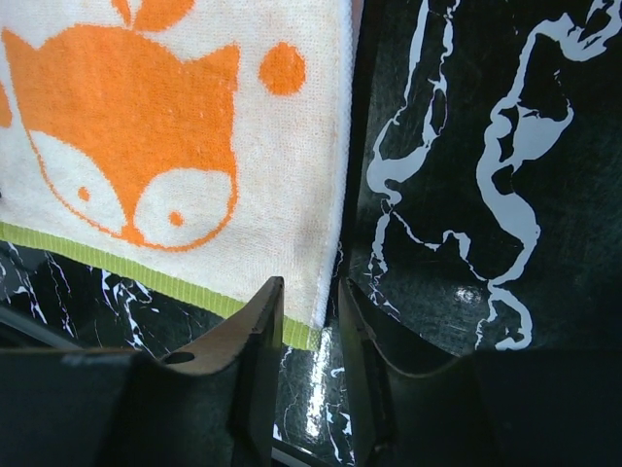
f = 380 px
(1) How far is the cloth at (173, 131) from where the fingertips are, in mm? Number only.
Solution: 97
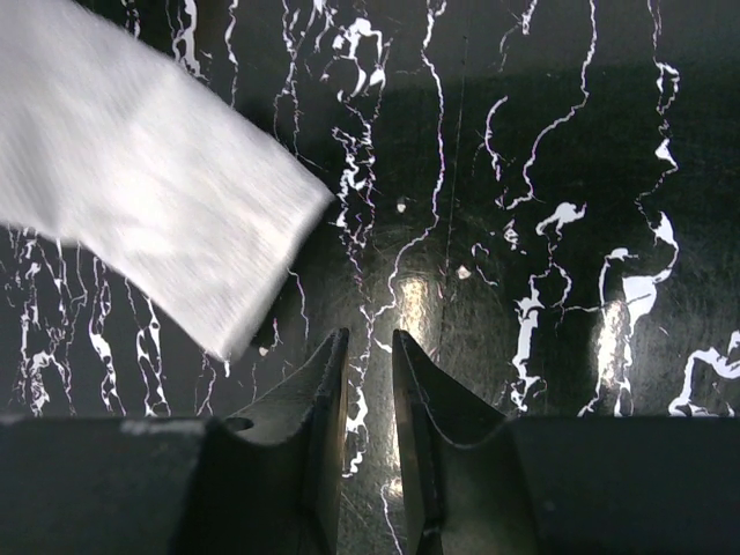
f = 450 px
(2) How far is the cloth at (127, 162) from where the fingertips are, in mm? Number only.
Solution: 210
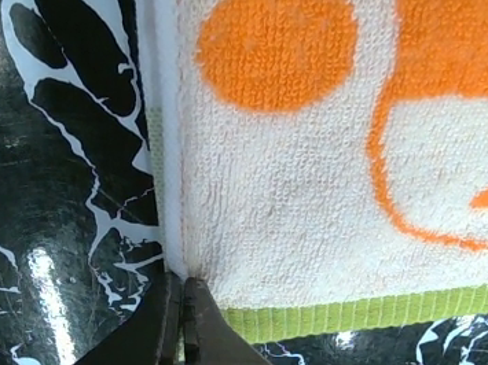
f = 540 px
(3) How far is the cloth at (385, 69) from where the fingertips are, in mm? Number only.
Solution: 77
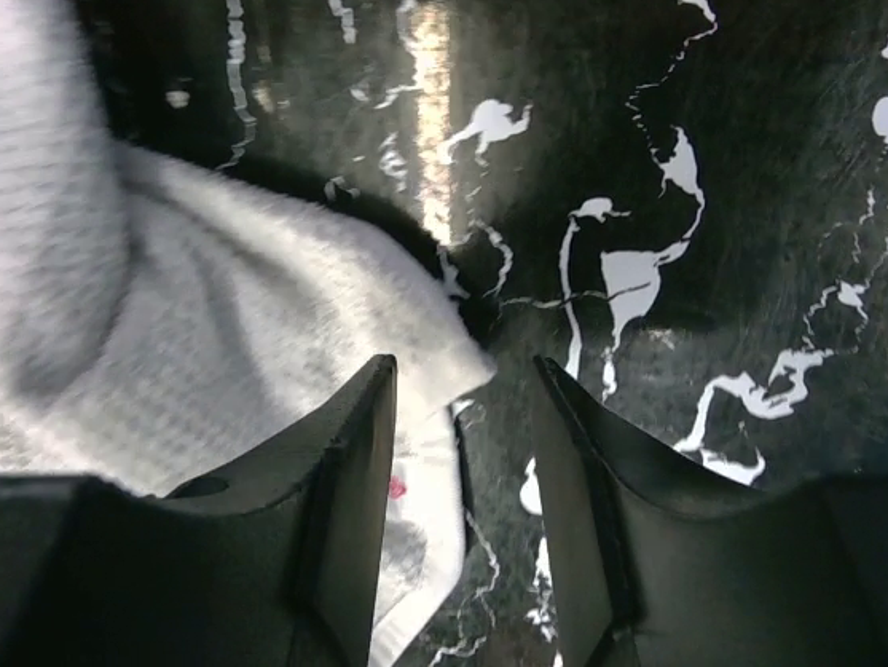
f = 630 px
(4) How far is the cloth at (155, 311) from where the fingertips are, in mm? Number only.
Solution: 73
